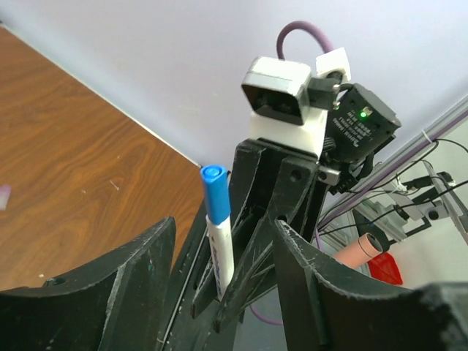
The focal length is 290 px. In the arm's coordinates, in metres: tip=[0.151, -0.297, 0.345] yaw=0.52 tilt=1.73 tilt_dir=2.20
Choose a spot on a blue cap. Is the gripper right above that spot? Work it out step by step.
Blue cap: at (213, 175)
Spot straight below the gripper: (222, 224)
Error right in the image: about -0.021 m
Error up in the image: about 0.000 m
Image right, in the arm's axes = (cos(yaw), sin(yaw)) = (cos(0.52), sin(0.52)) = (0.868, 0.497)
Image up, in the arm's axes = (-sin(yaw), cos(yaw)) = (-0.497, 0.868)
Move = error right * image right + error up * image up = -0.021 * (0.868, 0.497) + 0.000 * (-0.497, 0.868) = (-0.018, -0.010) m
Target = tip + move = (0.151, -0.297) + (-0.018, -0.010) = (0.133, -0.307) m
Distance to move = sqrt((-0.018)^2 + (-0.010)^2) = 0.021 m
Lined up (within 0.02 m)? 0.021 >= 0.02, so no
